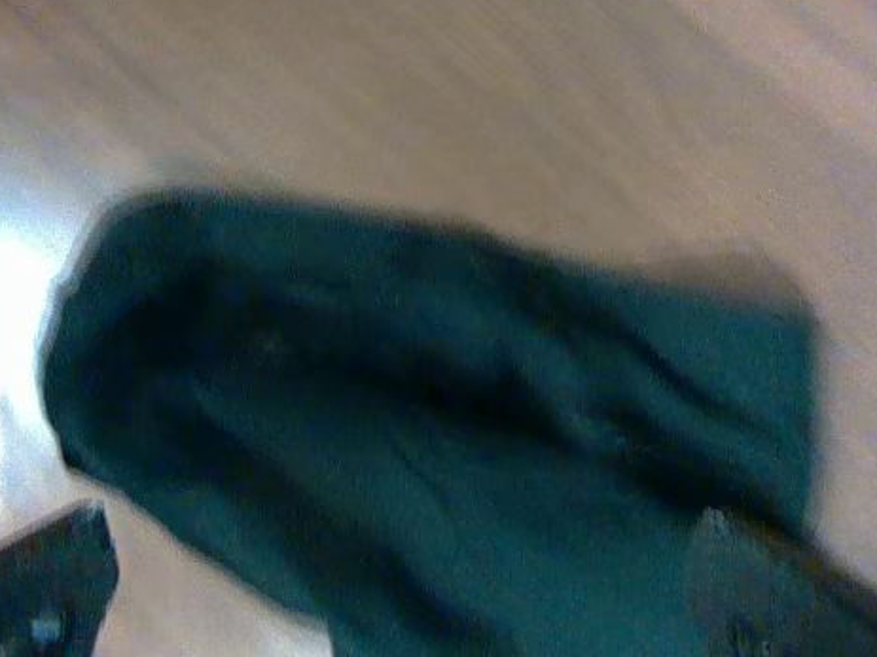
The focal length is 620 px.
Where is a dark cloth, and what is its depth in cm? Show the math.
Pixel: (432, 419)
Opposite edges: (43, 378), (801, 515)
Size in pixels = √((801 − 43)² + (515 − 378)²) = 770 px
Real size ≈ 42.6 cm
Depth = focal length × real size ÷ size in pixels = 620 × 42.6 ÷ 770 = 34.3 cm
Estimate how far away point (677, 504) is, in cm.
34.0
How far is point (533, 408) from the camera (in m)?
0.354
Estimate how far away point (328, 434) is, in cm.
34.8
